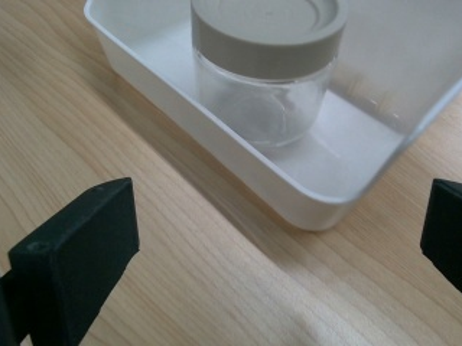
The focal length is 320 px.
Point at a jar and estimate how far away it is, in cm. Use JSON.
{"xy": [264, 41], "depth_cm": 13.5}
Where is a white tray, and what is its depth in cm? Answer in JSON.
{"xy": [420, 43], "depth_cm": 20.0}
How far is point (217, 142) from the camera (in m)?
0.177
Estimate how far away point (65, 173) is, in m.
0.197
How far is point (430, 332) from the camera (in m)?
0.158
